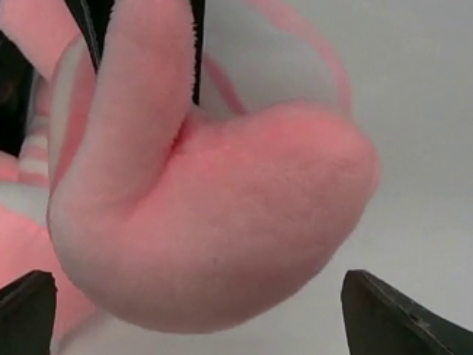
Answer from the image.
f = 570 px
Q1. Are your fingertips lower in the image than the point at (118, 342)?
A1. no

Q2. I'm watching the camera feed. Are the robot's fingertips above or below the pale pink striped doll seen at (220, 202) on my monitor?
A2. below

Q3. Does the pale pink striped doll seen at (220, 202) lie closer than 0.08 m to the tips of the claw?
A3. yes

